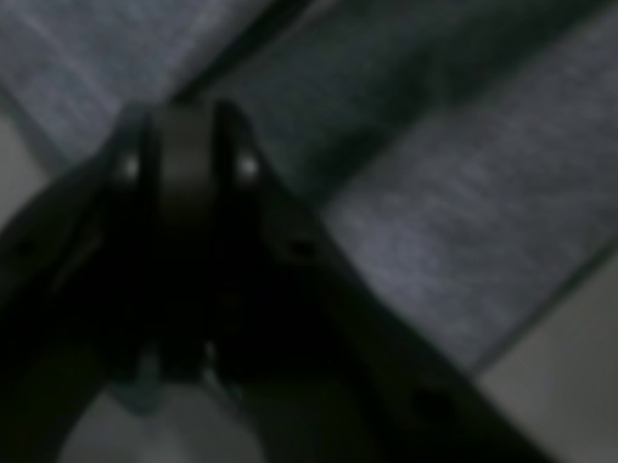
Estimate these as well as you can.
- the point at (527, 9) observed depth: 5.6 in
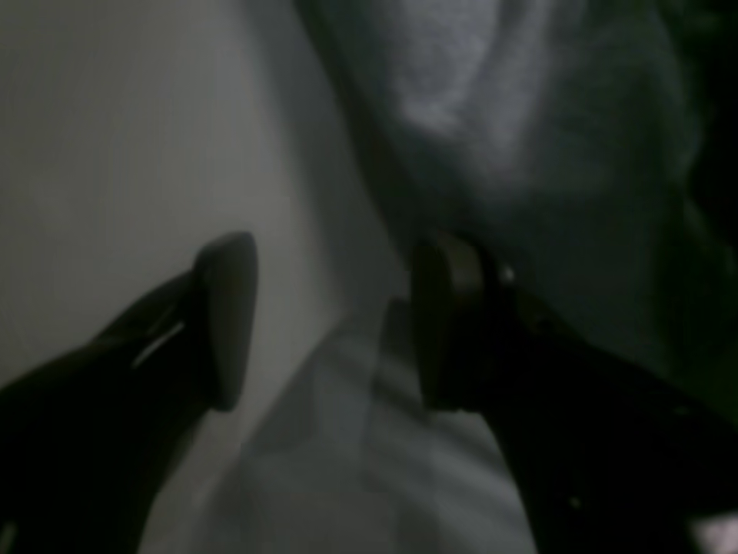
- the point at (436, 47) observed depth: 4.9 in
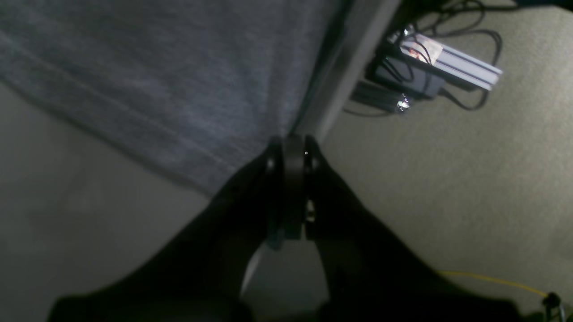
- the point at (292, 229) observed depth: 4.0 in
